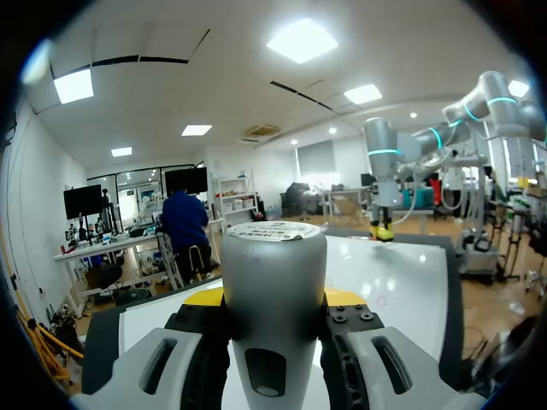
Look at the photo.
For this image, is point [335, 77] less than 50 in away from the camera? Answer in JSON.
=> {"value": false}
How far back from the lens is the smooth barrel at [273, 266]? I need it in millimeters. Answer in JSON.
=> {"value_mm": 67}
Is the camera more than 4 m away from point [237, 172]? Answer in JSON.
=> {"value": true}
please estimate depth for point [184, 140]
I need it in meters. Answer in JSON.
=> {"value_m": 3.938}
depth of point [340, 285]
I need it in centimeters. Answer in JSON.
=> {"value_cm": 41.4}
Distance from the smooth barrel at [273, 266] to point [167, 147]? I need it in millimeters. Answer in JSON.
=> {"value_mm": 5339}
